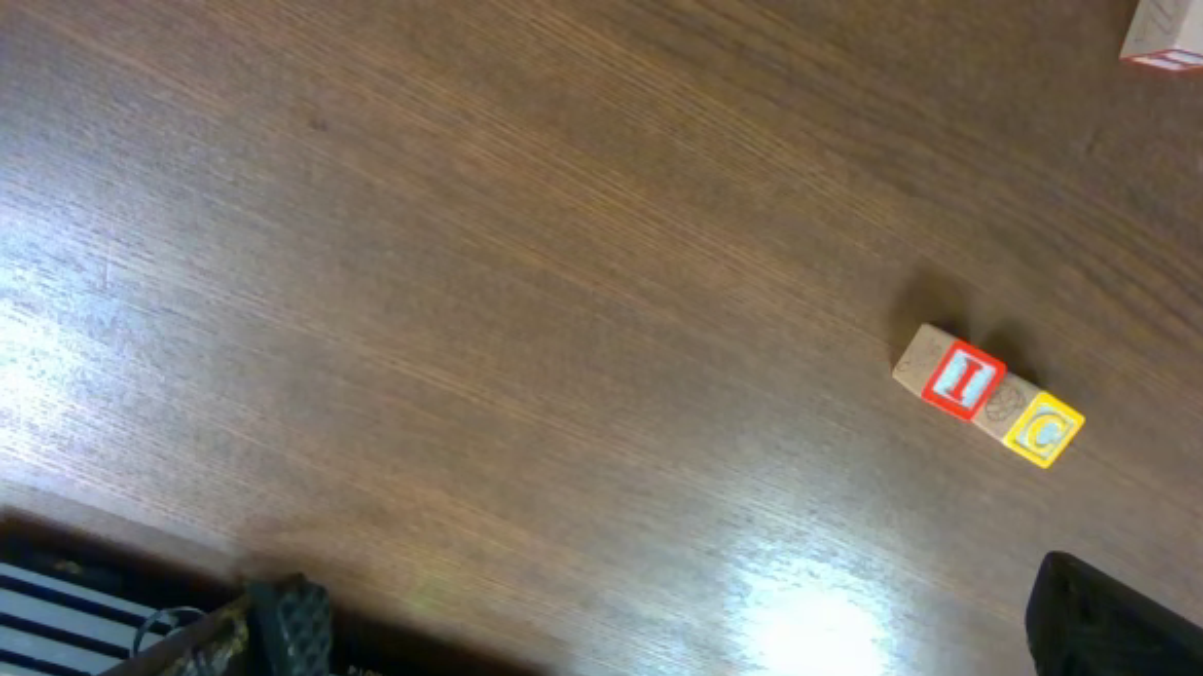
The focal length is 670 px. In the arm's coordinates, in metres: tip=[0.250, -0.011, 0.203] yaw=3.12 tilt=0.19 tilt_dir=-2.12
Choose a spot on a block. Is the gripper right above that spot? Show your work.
Block: pixel (1189, 33)
Going straight down, the gripper lands at: (611, 308)
Offset right in the image ≈ 0.225 m
Offset up in the image ≈ 0.114 m
Image right, in the arm's axes = (cos(yaw), sin(yaw)) = (cos(3.12), sin(3.12)) = (-1.000, 0.022)
Image up, in the arm's axes = (-sin(yaw), cos(yaw)) = (-0.022, -1.000)
Move = offset right × image right + offset up × image up = 0.225 × (-1.000, 0.022) + 0.114 × (-0.022, -1.000) = (-0.228, -0.109) m
Target = tip + move = (0.250, -0.011) + (-0.228, -0.109) = (0.022, -0.120) m
Distance to move = √((-0.228)² + (-0.109)²) = 0.253 m
Lined up (within 0.02 m)? 0.253 ≥ 0.02, so no
